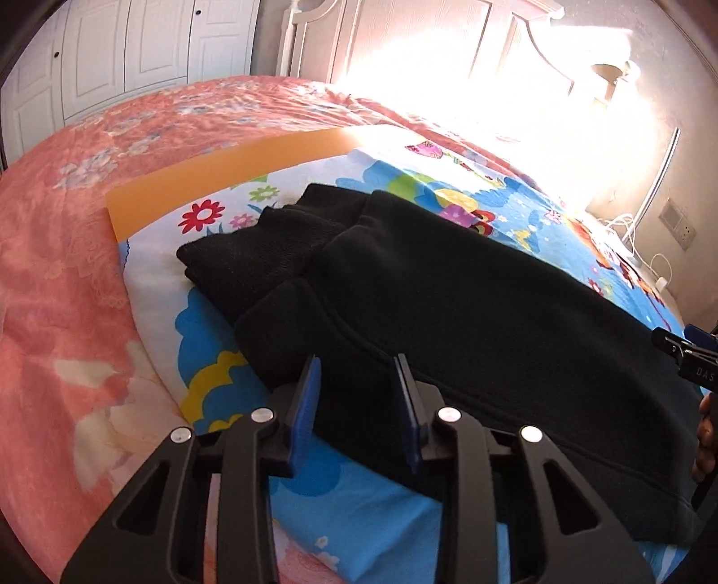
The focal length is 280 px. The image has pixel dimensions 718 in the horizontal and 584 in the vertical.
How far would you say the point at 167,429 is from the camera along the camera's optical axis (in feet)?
0.342

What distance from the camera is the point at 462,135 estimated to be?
58.0 centimetres

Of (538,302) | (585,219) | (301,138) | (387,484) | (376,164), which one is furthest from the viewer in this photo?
(585,219)

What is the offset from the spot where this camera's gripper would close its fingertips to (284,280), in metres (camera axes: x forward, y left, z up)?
(0.002, 0.036, 0.042)

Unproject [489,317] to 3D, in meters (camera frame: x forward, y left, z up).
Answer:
(0.159, -0.081, -0.013)

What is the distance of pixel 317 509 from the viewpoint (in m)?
0.093

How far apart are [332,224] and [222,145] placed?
1.040 feet

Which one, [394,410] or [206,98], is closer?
[394,410]

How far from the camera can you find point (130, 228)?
0.598ft

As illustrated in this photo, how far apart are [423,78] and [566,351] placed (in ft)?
3.288

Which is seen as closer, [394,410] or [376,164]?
[394,410]

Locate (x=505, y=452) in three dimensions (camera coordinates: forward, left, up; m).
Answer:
(0.064, -0.043, -0.046)

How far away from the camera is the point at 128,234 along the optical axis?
0.178 meters

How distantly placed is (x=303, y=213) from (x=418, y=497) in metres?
0.179

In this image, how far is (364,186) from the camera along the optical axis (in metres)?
0.290

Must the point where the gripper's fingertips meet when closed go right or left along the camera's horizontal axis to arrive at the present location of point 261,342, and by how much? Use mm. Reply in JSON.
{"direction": "left", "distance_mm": 45}

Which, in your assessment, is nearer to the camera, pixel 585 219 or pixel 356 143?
pixel 356 143

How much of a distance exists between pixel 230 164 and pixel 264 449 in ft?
1.041

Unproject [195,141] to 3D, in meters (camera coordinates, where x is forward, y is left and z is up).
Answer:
(0.369, 0.288, 0.272)

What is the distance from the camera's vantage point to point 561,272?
0.195 m

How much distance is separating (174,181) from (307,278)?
23.7cm

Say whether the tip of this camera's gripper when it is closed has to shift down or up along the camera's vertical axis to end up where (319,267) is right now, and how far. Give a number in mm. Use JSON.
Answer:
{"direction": "up", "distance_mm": 50}

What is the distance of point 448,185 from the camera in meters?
0.359

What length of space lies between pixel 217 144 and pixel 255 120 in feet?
0.568

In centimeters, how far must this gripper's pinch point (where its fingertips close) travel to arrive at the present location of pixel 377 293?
4.1

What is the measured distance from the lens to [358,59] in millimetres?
834

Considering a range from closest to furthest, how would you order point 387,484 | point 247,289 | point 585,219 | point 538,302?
point 387,484 < point 247,289 < point 538,302 < point 585,219
